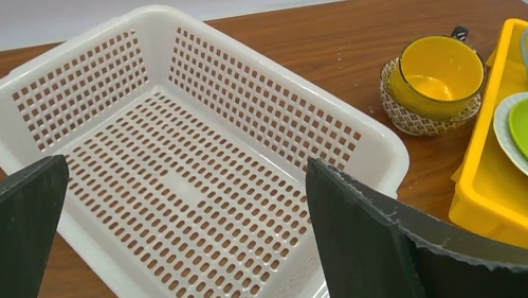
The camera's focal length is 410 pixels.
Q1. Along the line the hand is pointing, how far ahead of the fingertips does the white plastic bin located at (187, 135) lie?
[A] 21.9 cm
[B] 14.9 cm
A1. [A]

